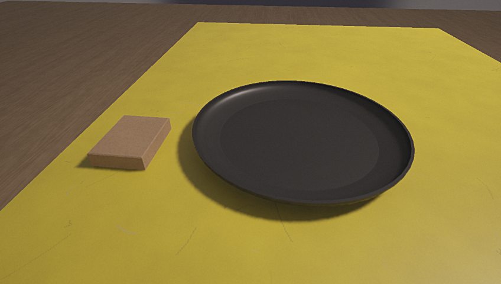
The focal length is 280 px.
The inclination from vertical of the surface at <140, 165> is 0°.
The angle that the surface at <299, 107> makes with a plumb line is 90°.
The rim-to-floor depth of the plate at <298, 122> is 13 millimetres.
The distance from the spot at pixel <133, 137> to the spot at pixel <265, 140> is 118 millimetres.
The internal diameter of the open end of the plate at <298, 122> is 193 millimetres.
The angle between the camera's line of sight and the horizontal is 36°.
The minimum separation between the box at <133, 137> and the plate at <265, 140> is 27 millimetres.
